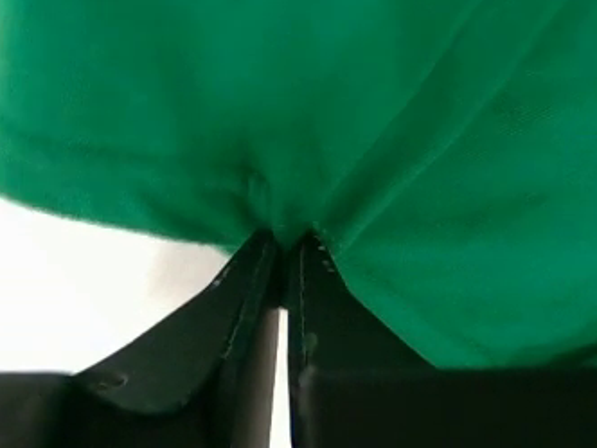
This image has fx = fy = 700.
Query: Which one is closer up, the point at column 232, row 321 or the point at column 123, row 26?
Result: Of the point at column 232, row 321 and the point at column 123, row 26, nearest the camera position is the point at column 232, row 321.
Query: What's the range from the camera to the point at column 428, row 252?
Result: From where the picture was taken, the point at column 428, row 252 is about 13.9 centimeters away.
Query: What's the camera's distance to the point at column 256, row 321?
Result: From the viewpoint of this photo, the point at column 256, row 321 is 9.9 centimeters away.
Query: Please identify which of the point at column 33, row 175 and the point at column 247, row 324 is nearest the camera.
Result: Weighing the point at column 33, row 175 against the point at column 247, row 324 for camera distance, the nearer is the point at column 247, row 324.
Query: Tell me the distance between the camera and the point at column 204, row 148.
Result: From where the picture was taken, the point at column 204, row 148 is about 13.6 centimeters away.
